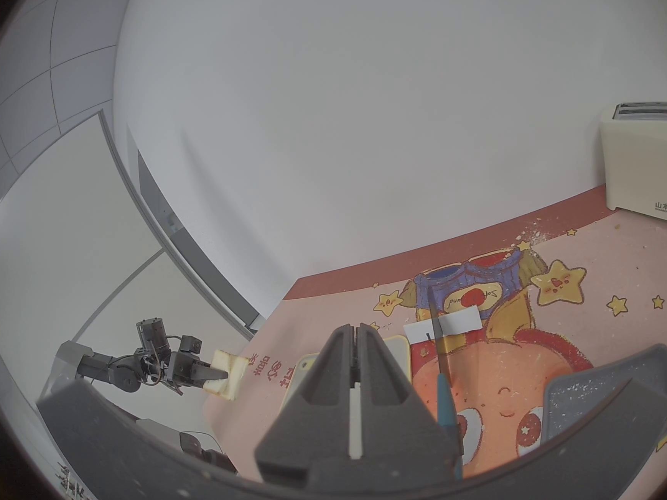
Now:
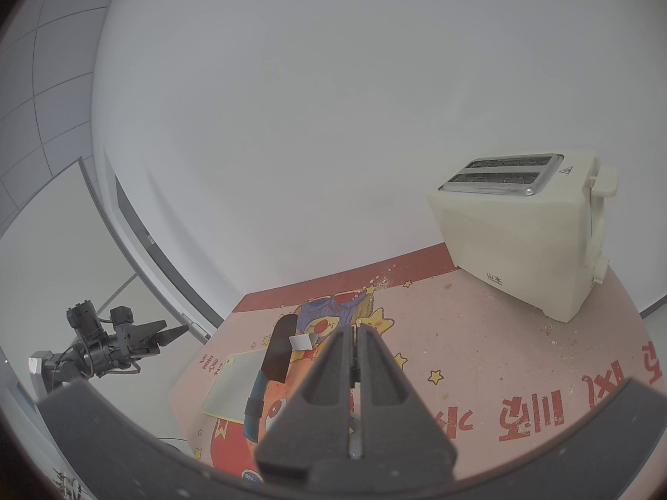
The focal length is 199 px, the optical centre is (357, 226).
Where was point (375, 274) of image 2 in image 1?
[518, 230]
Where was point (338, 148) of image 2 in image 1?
[490, 72]
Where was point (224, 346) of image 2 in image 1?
[288, 343]
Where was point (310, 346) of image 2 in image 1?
[477, 325]
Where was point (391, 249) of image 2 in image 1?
[530, 201]
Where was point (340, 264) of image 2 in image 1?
[459, 226]
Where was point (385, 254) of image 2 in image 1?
[521, 208]
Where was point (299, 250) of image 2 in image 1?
[403, 209]
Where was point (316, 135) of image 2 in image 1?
[463, 54]
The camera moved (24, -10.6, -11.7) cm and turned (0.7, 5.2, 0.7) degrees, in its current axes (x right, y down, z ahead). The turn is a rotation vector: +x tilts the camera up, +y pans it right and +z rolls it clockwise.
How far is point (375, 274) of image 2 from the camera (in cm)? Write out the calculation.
Same point in image 1: (518, 230)
Lens distortion: too large to triangulate
Estimated depth ≈ 46.8 cm
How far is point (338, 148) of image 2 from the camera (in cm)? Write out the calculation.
Same point in image 1: (490, 72)
Lens distortion: too large to triangulate
Estimated depth ≈ 38.8 cm
